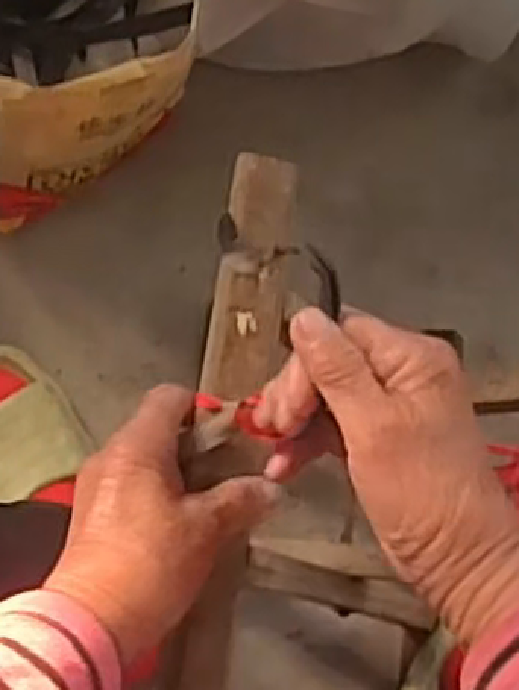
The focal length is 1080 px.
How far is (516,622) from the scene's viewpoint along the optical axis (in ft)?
1.303

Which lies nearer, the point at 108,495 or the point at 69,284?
the point at 108,495

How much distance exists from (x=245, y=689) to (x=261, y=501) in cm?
30.6

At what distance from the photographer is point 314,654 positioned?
770mm

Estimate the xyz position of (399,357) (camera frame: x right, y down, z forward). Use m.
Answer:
(0.054, 0.004, 0.433)

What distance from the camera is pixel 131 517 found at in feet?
1.531

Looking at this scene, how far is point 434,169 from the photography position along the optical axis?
0.877 m

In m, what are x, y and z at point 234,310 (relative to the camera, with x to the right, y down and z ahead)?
(-0.013, -0.018, 0.540)

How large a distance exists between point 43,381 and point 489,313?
1.119ft

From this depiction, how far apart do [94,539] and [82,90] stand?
0.948 feet

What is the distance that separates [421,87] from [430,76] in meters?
0.013

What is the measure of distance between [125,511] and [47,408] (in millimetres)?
292

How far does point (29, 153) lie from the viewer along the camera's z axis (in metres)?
0.684

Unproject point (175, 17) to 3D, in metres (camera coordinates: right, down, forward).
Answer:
(-0.053, -0.206, 0.660)

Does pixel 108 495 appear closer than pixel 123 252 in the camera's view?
Yes

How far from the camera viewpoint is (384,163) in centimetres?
86.8

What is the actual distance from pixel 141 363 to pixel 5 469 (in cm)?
15.3

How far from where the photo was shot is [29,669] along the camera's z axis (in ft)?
1.331

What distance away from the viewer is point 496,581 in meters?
0.402

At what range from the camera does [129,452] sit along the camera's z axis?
0.486 metres
